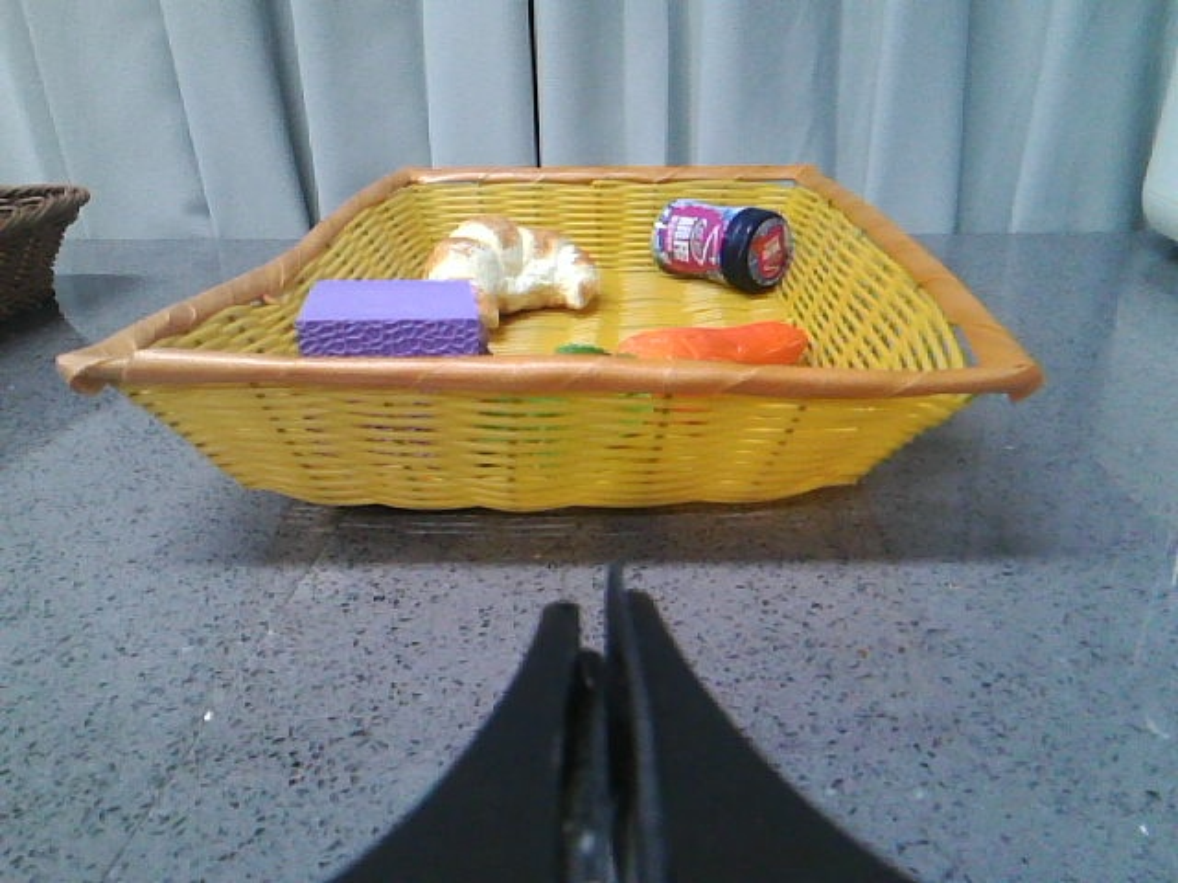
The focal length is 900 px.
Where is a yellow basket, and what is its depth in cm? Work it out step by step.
Pixel: (521, 427)
Edges: (98, 342), (1011, 335)
Size in the image = √((1011 - 98)² + (342 - 335)²) = 913 px
Actual size ≈ 29.0 cm
Depth = focal length × actual size / size in the image = 900 × 29.0 / 913 = 28.6 cm
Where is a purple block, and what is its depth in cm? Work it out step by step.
Pixel: (350, 317)
Edges: (297, 318), (477, 318)
Size in the image = 477 - 297 = 180 px
Actual size ≈ 6.0 cm
Depth = focal length × actual size / size in the image = 900 × 6.0 / 180 = 30.0 cm
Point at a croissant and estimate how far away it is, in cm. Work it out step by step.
Pixel: (521, 267)
Edges: (458, 226), (557, 306)
Size in the image = √((557 - 458)² + (306 - 226)²) = 127 px
Actual size ≈ 7.2 cm
Depth = focal length × actual size / size in the image = 900 × 7.2 / 127 = 51.0 cm
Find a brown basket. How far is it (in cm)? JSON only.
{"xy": [39, 212], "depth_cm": 54.3}
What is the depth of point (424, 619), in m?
0.277
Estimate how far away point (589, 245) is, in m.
0.604
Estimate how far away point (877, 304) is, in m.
0.390
